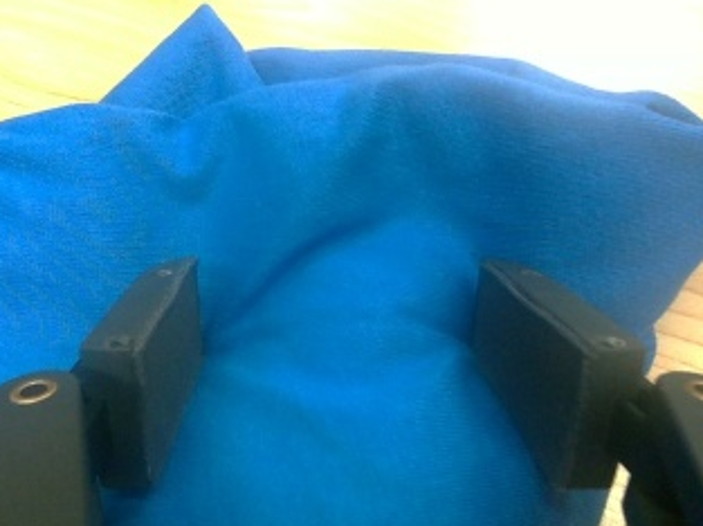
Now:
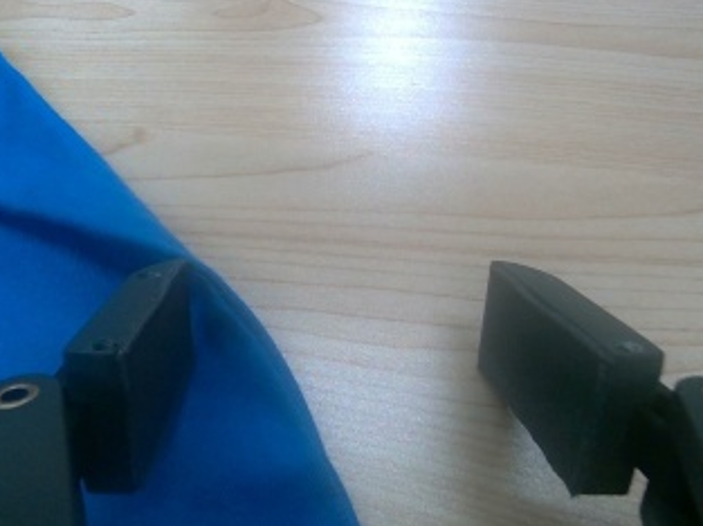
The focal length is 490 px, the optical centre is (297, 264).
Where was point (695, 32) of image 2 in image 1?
out of view
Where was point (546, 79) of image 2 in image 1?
out of view
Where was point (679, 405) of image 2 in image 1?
on the gripper
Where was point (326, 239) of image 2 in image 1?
out of view
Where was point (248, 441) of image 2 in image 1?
moved
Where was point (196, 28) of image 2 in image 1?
out of view
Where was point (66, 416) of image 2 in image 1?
on the gripper
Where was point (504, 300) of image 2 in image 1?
on the gripper
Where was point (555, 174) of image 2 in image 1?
out of view
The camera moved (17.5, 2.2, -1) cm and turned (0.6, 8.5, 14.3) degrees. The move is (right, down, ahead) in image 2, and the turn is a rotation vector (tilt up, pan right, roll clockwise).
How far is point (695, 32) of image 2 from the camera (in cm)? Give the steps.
Same point in image 1: out of view, so can't triangulate
Estimated depth ≈ 16.5 cm
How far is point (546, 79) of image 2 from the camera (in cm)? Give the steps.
Same point in image 1: out of view, so can't triangulate
Estimated depth ≈ 15.4 cm
